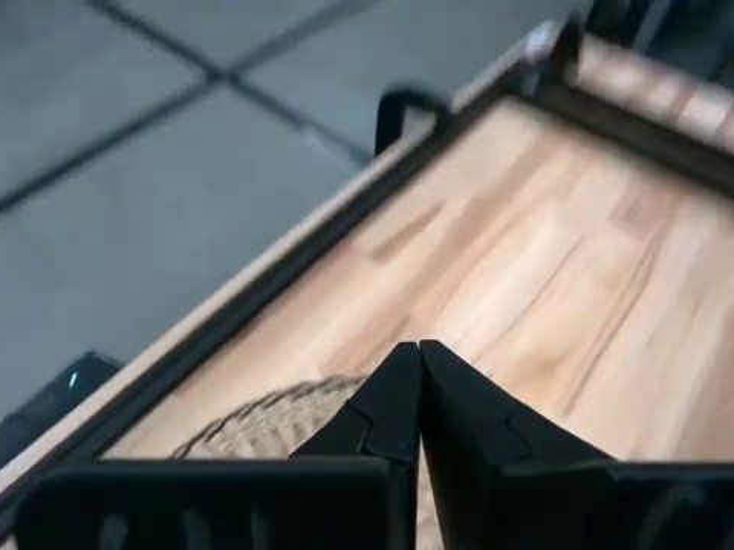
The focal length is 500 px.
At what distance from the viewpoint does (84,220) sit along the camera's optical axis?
1645 mm

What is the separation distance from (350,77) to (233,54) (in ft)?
1.814

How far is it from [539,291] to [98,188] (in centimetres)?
171.2

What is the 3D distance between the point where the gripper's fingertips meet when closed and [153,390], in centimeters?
32.4

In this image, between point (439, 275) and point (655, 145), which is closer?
point (439, 275)

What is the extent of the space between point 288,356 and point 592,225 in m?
0.326

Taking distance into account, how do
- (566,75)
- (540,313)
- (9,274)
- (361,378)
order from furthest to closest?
(9,274), (566,75), (540,313), (361,378)

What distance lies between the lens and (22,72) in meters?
2.115

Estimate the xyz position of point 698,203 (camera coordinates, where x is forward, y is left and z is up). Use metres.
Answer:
(0.512, -0.350, 0.075)

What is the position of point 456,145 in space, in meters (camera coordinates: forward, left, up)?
(0.559, -0.101, 0.146)

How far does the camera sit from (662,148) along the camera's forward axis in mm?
540

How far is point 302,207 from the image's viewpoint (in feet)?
5.555

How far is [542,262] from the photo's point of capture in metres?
0.464

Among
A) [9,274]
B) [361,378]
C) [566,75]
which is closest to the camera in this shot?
[361,378]

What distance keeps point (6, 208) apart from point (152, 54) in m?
0.965

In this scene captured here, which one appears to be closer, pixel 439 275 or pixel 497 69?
pixel 439 275

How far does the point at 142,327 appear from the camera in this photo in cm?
141.5

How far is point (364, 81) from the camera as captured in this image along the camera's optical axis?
212.9 centimetres

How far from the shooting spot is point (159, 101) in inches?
79.32

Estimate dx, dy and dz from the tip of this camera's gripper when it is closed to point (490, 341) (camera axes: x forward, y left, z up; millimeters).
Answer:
(305, -91, -36)

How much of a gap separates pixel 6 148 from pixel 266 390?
2.000m

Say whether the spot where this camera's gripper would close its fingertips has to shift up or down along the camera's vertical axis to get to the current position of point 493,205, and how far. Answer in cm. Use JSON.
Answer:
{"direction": "up", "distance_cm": 9.1}

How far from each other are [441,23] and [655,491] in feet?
8.966

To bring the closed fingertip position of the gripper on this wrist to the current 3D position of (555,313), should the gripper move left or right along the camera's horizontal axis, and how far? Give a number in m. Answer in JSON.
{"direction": "right", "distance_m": 0.154}

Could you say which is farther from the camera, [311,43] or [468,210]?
[311,43]

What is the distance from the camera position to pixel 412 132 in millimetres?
552

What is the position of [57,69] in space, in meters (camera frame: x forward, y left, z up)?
(2.134, 1.328, 0.882)
